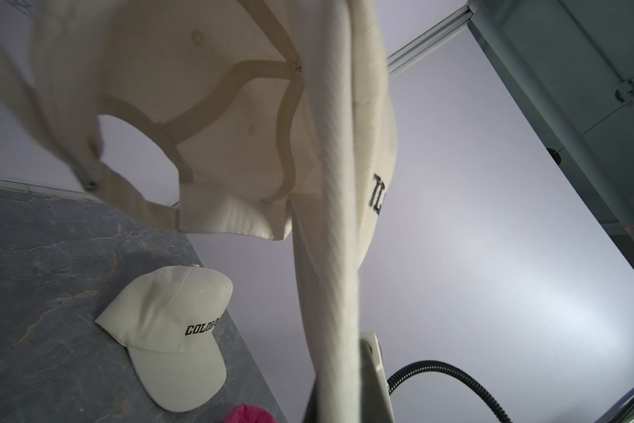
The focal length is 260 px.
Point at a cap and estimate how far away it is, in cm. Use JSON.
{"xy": [161, 317], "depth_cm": 38.7}
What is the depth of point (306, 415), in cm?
6.5
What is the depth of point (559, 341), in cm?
64.5
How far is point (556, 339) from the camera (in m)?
0.646
